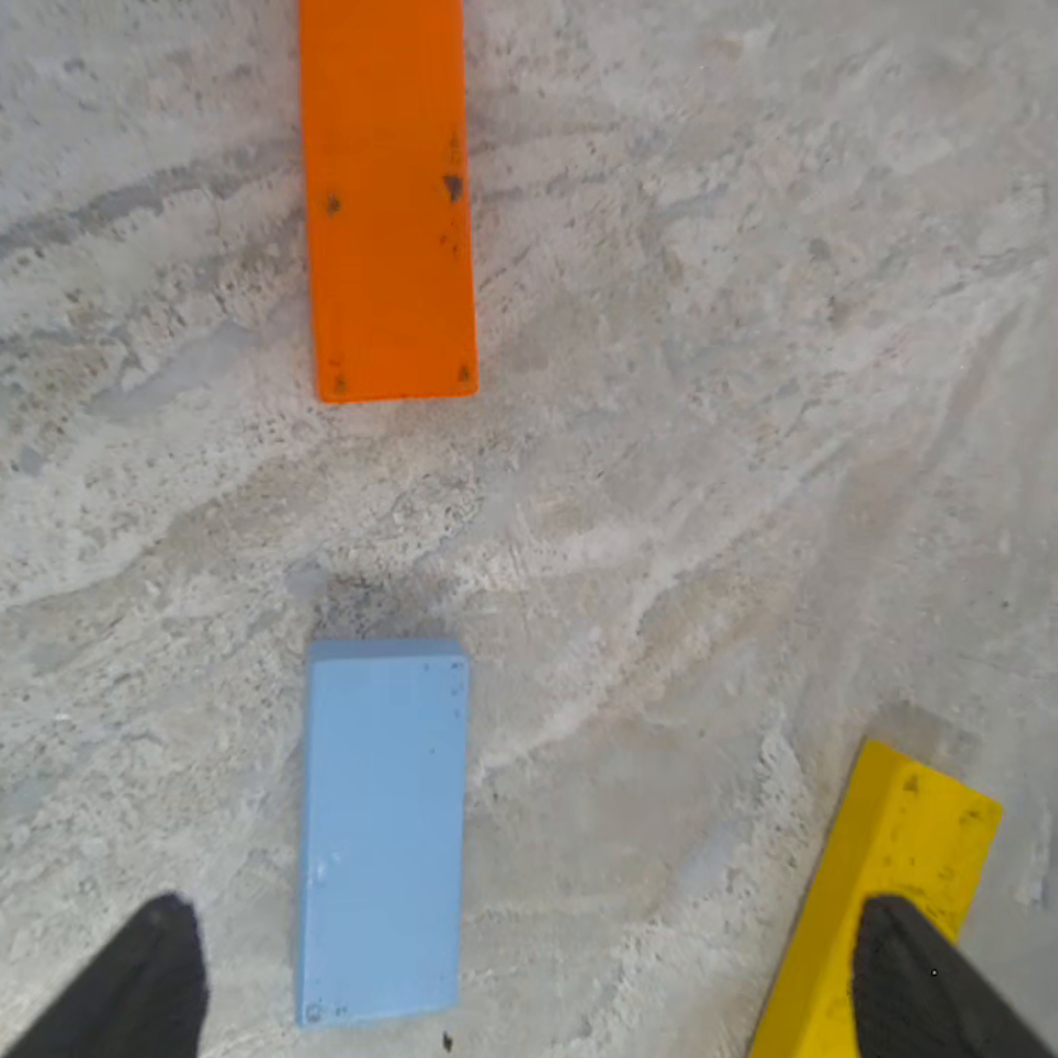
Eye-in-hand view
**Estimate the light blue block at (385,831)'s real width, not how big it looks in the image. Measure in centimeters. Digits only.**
3

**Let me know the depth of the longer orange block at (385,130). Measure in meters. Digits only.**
0.17

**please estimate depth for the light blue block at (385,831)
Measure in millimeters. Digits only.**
168

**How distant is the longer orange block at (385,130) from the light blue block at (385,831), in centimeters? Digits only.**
12

